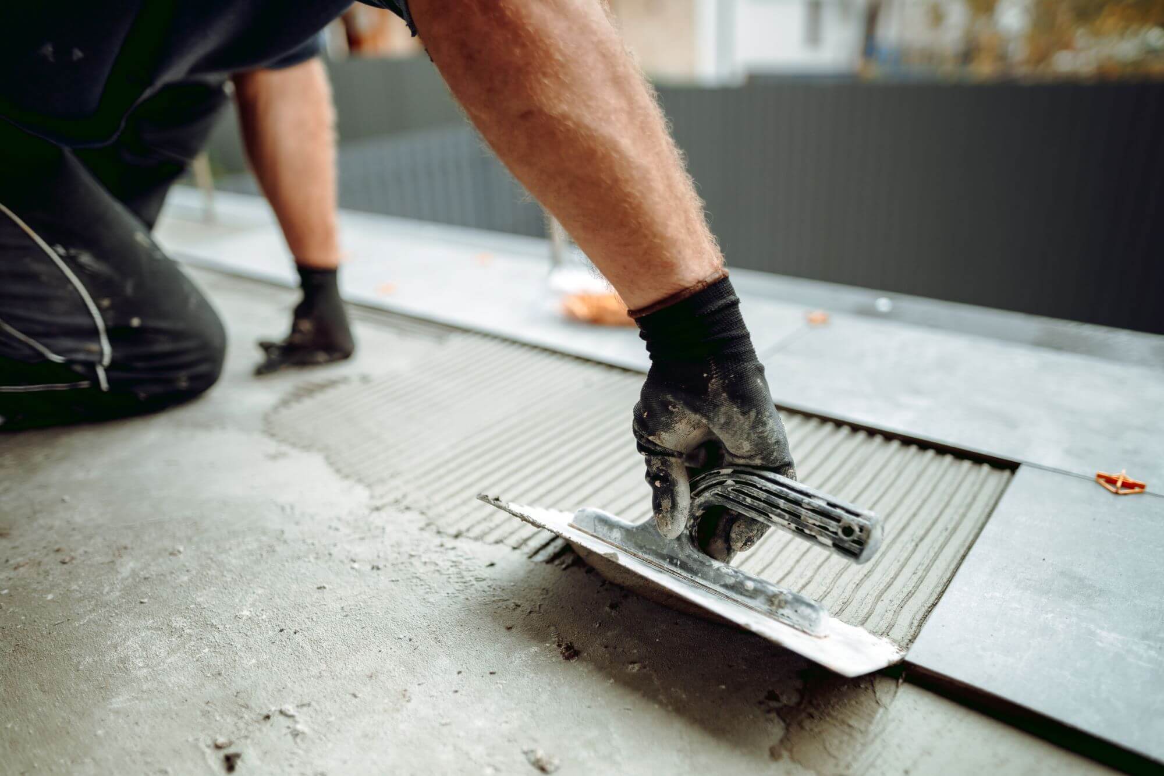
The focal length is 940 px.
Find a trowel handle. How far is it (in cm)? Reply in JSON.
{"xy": [789, 508], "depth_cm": 58.0}
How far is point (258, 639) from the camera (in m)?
0.642
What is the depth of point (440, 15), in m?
0.517
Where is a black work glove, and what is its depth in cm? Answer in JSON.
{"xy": [704, 413], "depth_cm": 59.3}
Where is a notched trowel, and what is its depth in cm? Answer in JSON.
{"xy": [732, 581], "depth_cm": 61.7}
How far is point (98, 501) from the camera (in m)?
0.821
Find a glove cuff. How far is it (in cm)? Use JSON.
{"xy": [698, 326], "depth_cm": 57.3}
